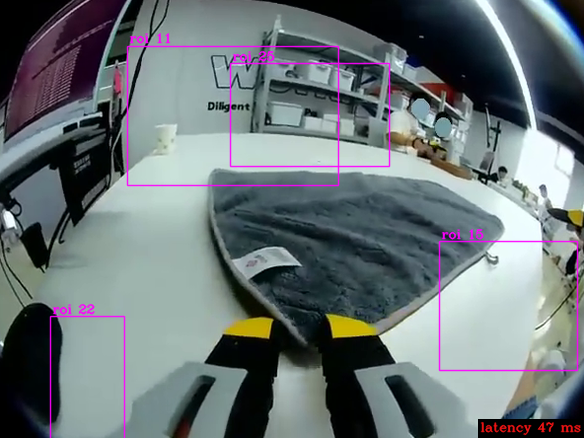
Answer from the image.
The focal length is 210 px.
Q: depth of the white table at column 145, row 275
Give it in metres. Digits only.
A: 0.142
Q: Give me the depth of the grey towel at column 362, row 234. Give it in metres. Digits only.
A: 0.223
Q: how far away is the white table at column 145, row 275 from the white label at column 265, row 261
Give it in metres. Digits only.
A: 0.108
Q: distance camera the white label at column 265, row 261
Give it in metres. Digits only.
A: 0.164
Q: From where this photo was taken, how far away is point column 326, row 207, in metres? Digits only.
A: 0.274
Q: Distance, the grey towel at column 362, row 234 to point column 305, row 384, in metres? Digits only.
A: 0.168
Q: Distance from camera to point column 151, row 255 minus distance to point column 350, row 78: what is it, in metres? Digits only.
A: -1.832
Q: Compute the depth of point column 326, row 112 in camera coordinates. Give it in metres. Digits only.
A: 2.771
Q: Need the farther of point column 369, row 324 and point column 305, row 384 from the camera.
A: point column 369, row 324
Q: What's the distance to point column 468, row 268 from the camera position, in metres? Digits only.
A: 0.198
